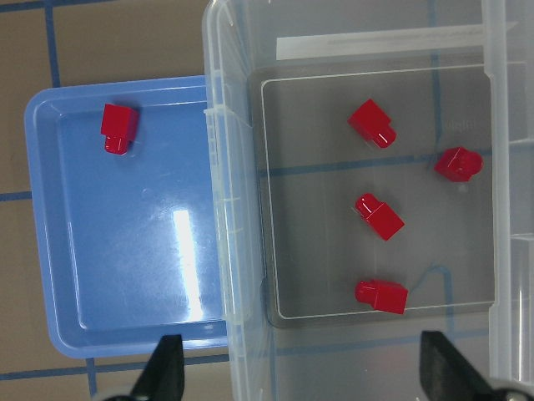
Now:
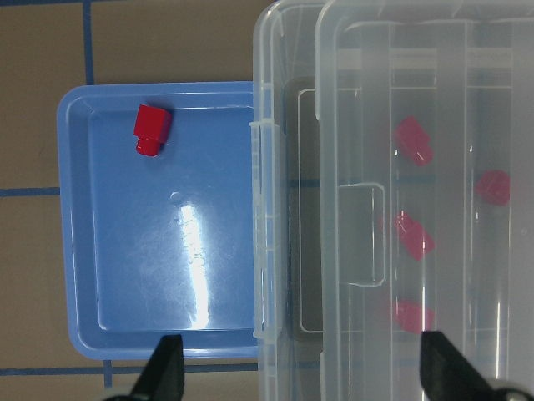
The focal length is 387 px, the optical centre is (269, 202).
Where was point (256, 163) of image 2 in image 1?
[213, 149]
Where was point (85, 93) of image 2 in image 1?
[51, 96]
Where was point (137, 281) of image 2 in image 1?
[114, 278]
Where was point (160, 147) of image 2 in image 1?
[129, 145]
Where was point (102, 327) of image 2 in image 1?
[82, 327]
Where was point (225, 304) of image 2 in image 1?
[203, 296]
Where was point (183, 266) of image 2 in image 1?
[159, 261]
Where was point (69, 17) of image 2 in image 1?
[32, 22]
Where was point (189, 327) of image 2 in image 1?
[169, 321]
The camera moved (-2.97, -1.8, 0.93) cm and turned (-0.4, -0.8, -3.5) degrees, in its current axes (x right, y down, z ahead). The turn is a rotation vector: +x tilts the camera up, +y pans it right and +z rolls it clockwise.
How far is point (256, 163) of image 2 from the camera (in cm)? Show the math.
Match in image 1: (213, 149)
Lens distortion: small
Corrected for the turn = (213, 149) rotated by (0.4, 0.8, 3.5) degrees = (222, 143)
Disparity in x = 222 - 256 = -34 px
Pixels from centre = 222 - 269 = -47 px
Depth = (focal length * move right - pixels from centre * move ahead) / disparity = (387 * (-2.97) - (-47) * 0.93) / (-34) = (-1149.39 - (-43.71)) / (-34) = -1105.68 / (-34) = 32.5 cm
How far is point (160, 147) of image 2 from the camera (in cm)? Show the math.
Match in image 1: (129, 145)
Lens distortion: small
Corrected for the turn = (129, 145) rotated by (0.4, 0.8, 3.5) degrees = (139, 134)
Disparity in x = 139 - 160 = -21 px
Pixels from centre = 139 - 269 = -130 px
Depth = (focal length * move right - pixels from centre * move ahead) / disparity = (387 * (-2.97) - (-130) * 0.93) / (-21) = (-1149.39 - (-120.9)) / (-21) = -1028.49 / (-21) = 49.0 cm
